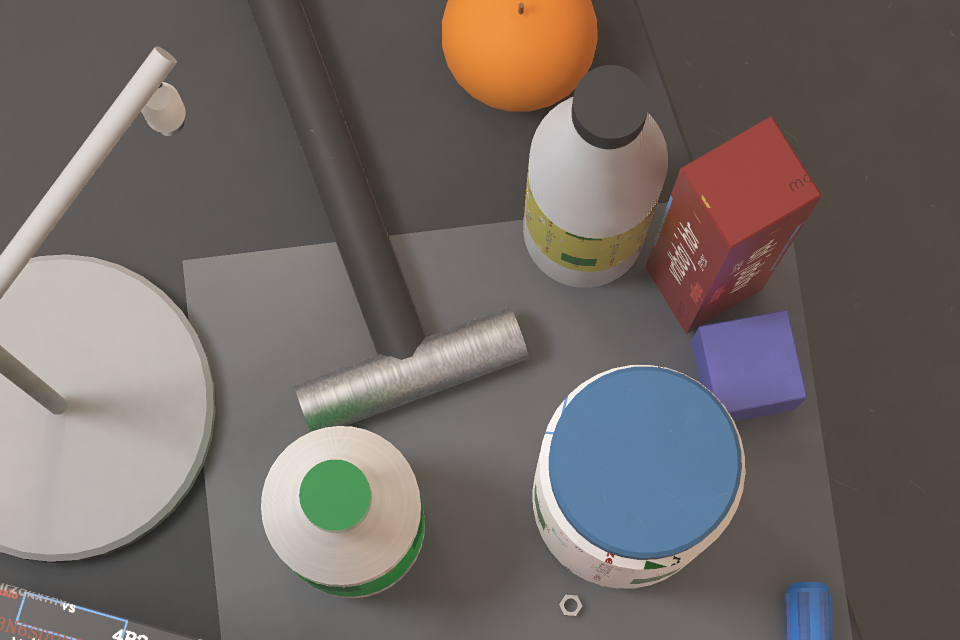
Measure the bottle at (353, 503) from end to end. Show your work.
Actual span ≈ 6.9 cm
Endpoints: (290, 567), (401, 455)
Apparent span = √((401 - 290)² + (567 - 455)²) = 158 px
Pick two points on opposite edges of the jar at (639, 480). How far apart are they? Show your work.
Actual span ≈ 8.7 cm
Endpoints: (566, 397), (701, 551)
Apparent span = √((701 - 566)² + (551 - 397)²) = 205 px
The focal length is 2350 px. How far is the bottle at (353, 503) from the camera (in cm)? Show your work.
Distance from the camera = focal length × actual span / apparent span = 2350 × 6.9 / 158 = 102.6 cm
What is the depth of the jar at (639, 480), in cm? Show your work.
Distance from the camera = focal length × actual span / apparent span = 2350 × 8.7 / 205 = 99.7 cm
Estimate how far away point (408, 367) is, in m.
1.113
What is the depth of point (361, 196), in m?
1.130
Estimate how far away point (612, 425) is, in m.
0.980
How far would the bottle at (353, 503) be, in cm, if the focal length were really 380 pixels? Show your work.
Distance from the camera = focal length × actual span / apparent span = 380 × 6.9 / 158 = 16.6 cm
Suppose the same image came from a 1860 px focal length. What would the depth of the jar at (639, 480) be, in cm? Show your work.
Distance from the camera = focal length × actual span / apparent span = 1860 × 8.7 / 205 = 78.9 cm
